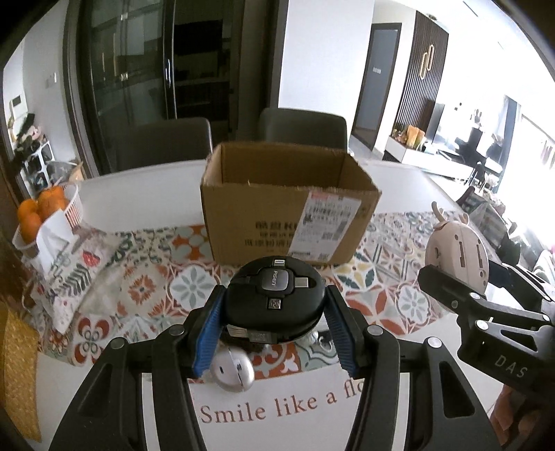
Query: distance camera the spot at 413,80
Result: Around 1708 millimeters
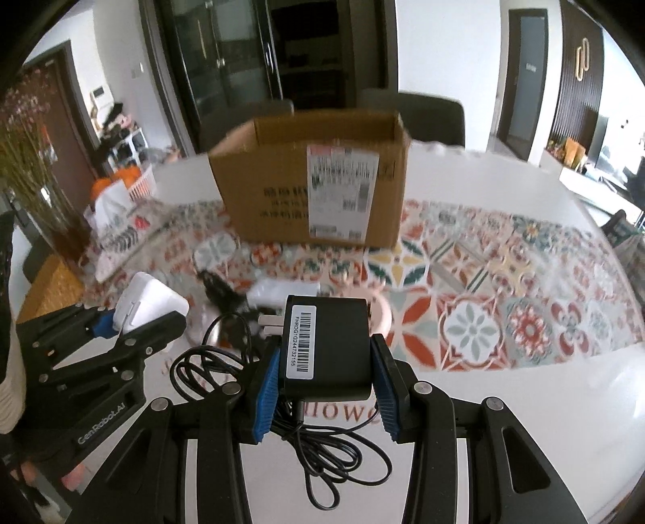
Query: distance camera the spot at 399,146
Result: Around 213 millimeters
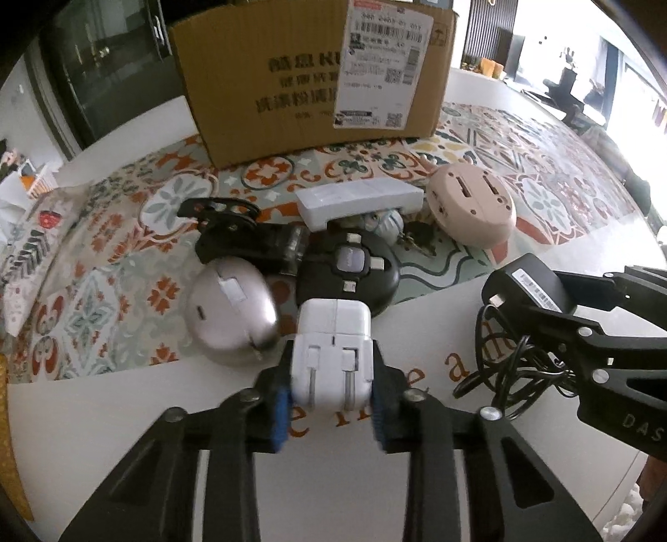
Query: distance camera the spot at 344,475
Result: Around 104 millimeters
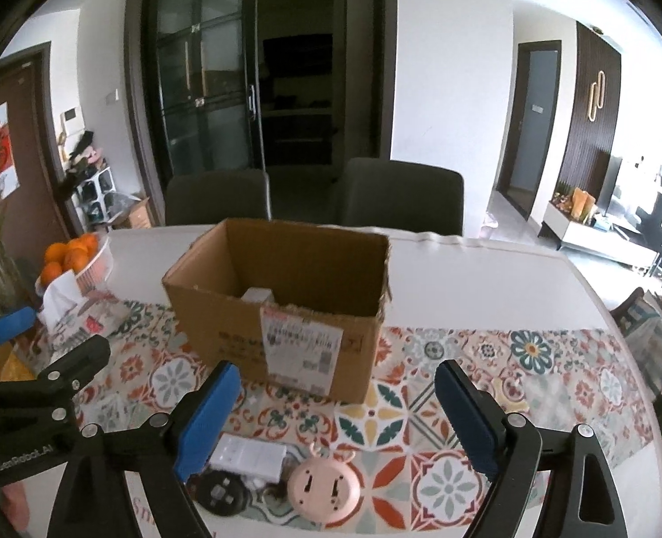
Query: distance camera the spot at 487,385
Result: Around 313 millimeters
